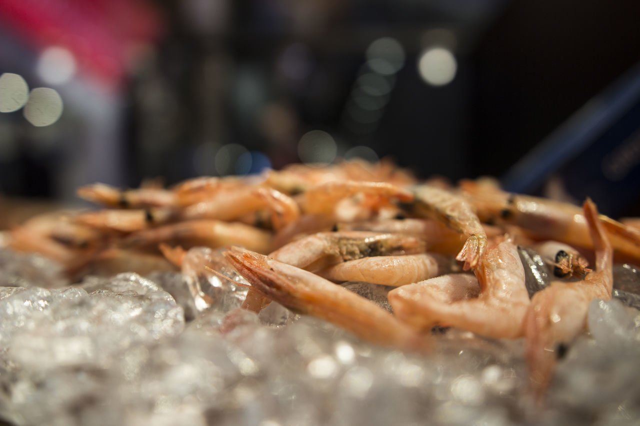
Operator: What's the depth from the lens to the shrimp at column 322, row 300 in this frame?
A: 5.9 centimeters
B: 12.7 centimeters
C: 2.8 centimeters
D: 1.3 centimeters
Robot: B
